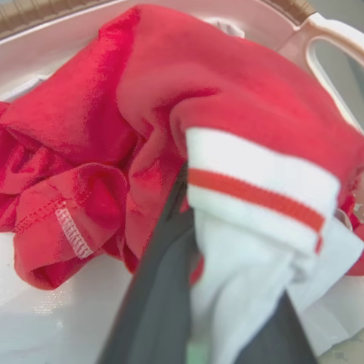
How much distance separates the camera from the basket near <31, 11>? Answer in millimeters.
I'd estimate 135 mm.

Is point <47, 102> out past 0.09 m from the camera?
yes

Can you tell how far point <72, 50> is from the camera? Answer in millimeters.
Maybe 160 mm.

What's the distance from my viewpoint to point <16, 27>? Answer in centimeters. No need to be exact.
Looks like 14 cm.

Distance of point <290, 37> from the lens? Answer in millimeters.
Approximately 163 mm.

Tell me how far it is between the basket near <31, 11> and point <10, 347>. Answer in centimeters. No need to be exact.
It comes to 18 cm.

